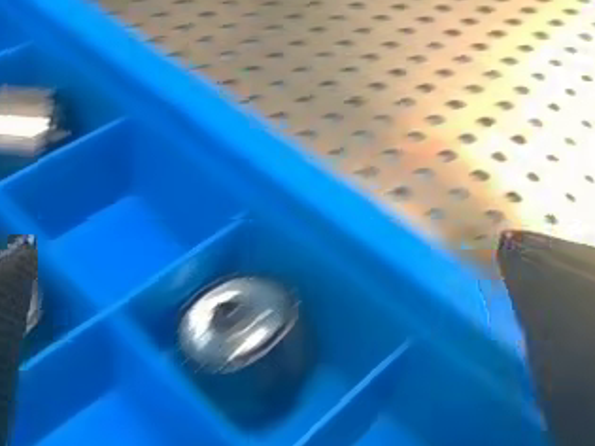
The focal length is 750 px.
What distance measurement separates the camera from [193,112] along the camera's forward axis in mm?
217

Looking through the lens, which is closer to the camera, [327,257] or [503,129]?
[327,257]

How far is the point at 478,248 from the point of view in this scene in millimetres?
270

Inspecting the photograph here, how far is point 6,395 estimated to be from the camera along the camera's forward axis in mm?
87

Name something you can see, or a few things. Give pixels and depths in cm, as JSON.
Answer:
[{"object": "roller", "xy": [235, 324], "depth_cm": 20.3}]

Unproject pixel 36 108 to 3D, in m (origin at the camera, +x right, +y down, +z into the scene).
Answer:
(-0.088, -0.039, 0.240)

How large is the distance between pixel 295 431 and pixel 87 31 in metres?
0.144

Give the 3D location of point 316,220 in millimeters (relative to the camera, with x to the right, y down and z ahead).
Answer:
(4, -1, 198)

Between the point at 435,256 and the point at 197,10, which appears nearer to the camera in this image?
the point at 435,256

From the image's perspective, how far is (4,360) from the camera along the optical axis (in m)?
0.087

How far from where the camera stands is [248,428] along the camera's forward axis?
20.5 centimetres

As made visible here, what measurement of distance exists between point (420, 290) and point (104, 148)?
11.3cm

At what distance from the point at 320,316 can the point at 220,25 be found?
0.623ft

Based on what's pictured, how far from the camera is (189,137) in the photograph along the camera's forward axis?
0.220m

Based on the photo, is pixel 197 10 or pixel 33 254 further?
pixel 197 10

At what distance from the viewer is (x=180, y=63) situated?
1.077ft

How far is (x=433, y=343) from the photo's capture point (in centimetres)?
18.7

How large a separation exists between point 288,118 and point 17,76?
0.360 feet
